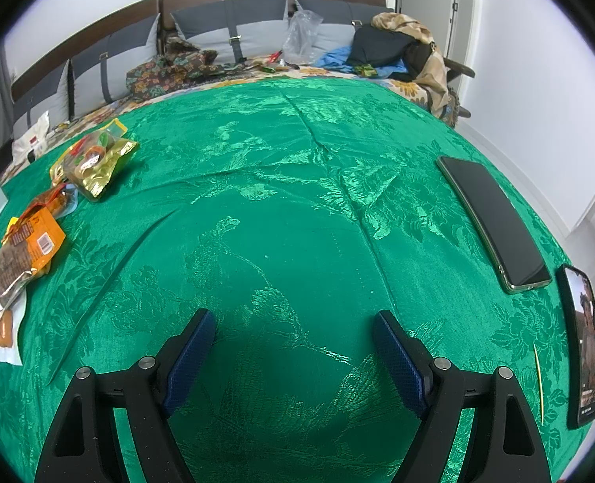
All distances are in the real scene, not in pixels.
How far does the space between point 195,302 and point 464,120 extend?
7.736 feet

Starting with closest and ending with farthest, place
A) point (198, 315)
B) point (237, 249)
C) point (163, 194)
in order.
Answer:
point (198, 315), point (237, 249), point (163, 194)

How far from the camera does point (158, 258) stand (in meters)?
0.142

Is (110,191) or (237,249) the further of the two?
(110,191)

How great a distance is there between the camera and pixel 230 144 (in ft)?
0.769

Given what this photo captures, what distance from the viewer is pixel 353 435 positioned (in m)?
0.081

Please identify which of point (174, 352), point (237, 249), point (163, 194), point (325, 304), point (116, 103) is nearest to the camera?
point (174, 352)

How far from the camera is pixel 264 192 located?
18.1cm

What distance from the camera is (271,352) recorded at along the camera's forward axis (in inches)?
4.25

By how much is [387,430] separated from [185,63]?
1.050m

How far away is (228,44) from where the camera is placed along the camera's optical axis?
81.7 centimetres

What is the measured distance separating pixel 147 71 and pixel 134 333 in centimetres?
111.5

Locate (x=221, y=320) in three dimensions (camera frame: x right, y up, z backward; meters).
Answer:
(-0.039, -0.041, -0.118)

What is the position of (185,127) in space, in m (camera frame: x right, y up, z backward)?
(-0.149, 0.155, -0.276)

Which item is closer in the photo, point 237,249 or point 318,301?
point 318,301

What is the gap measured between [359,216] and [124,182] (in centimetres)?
22.8

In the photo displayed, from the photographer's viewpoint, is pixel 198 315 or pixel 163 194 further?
pixel 163 194

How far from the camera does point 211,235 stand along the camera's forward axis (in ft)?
0.505

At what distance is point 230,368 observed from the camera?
0.102 metres

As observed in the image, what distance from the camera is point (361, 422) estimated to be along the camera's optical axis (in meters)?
0.085

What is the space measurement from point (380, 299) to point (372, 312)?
1.0 centimetres

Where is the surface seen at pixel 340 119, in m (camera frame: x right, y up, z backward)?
(0.055, 0.155, -0.279)

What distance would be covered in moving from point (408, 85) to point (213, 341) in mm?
1074
